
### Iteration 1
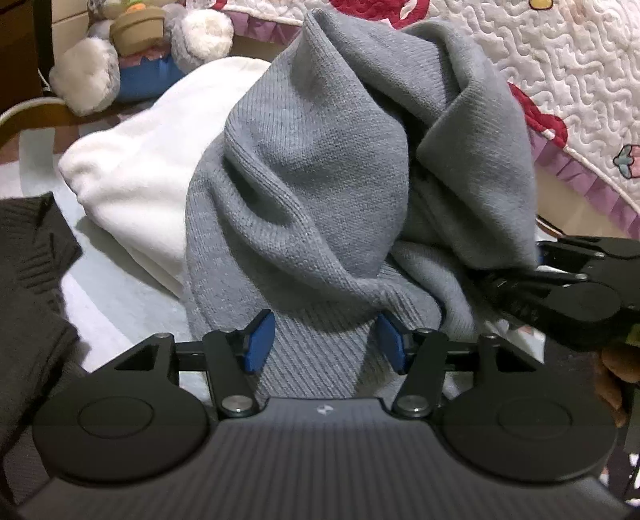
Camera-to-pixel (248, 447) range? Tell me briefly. Pixel (248, 447) appears at a camera distance of 4.7 cm.
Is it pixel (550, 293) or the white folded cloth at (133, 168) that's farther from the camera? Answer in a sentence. Between the white folded cloth at (133, 168) and pixel (550, 293), the one that lies farther from the camera is the white folded cloth at (133, 168).
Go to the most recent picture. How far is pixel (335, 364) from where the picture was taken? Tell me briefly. Pixel (335, 364) lies at roughly 14.9 cm from the camera.
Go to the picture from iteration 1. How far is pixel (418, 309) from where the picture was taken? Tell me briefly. Looking through the camera, pixel (418, 309) is about 14.8 cm away.

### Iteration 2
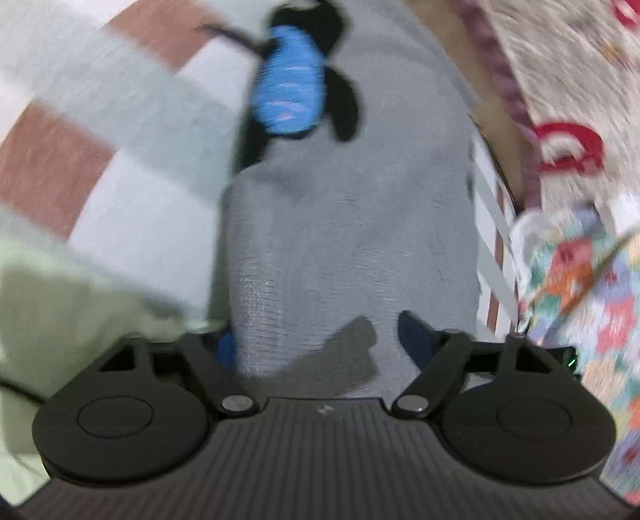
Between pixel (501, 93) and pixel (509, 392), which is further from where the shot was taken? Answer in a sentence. Depth comparison of pixel (509, 392) and pixel (501, 93): the farther is pixel (501, 93).
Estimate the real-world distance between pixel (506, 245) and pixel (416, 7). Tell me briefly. The straight-line distance between pixel (506, 245) and pixel (416, 7) is 49.1 cm.
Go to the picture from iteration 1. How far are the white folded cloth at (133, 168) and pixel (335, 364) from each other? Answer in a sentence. The distance separating the white folded cloth at (133, 168) and pixel (335, 364) is roughly 20.7 cm.
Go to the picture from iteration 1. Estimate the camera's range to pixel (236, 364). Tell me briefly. Pixel (236, 364) has a depth from the camera of 8.1 cm.
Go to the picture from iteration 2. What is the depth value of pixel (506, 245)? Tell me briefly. From the lens, pixel (506, 245) is about 54.1 cm away.
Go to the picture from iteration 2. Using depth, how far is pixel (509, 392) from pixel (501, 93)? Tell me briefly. Between pixel (509, 392) and pixel (501, 93), the distance is 58.7 cm.
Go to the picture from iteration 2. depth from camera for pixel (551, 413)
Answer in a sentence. The estimated depth of pixel (551, 413) from the camera is 4.5 cm.
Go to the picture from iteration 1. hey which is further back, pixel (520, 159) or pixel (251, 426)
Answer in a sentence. Seen from the camera, of pixel (520, 159) and pixel (251, 426) the further one is pixel (520, 159).
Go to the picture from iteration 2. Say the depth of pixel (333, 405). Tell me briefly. The camera is separated from pixel (333, 405) by 6.1 cm.
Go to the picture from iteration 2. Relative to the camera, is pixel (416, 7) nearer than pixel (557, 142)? Yes
